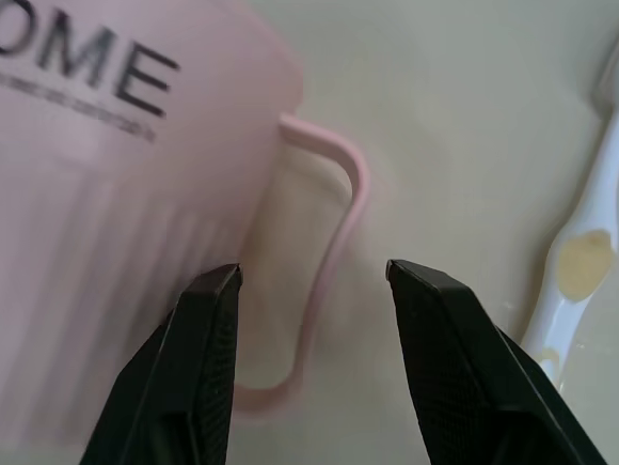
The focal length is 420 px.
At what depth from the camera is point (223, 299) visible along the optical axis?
7.7cm

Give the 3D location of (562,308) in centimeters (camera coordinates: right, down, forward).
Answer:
(7.7, 2.3, 12.8)

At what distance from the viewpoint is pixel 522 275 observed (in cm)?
13.4

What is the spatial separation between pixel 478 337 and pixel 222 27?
0.255ft

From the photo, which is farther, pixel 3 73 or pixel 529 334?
pixel 529 334

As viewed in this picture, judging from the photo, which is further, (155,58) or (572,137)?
(572,137)

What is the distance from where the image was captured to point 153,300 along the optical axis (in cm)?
8.7

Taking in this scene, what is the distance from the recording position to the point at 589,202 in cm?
13.4

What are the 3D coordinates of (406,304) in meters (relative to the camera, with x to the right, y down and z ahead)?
(0.020, 0.015, 0.089)

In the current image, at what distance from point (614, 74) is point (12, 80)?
0.167 meters

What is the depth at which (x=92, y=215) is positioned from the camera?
7.7cm

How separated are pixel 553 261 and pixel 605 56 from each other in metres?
0.071

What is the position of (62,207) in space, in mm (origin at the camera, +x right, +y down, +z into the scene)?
(-45, -4, 75)

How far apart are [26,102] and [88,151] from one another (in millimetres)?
13

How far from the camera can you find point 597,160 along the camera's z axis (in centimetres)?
13.6

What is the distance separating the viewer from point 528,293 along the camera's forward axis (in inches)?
5.23

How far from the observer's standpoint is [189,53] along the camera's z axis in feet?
0.276

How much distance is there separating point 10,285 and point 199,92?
0.051 m

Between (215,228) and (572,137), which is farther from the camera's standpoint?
(572,137)

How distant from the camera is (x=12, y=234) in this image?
7.3cm

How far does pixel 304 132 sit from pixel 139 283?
0.192 ft
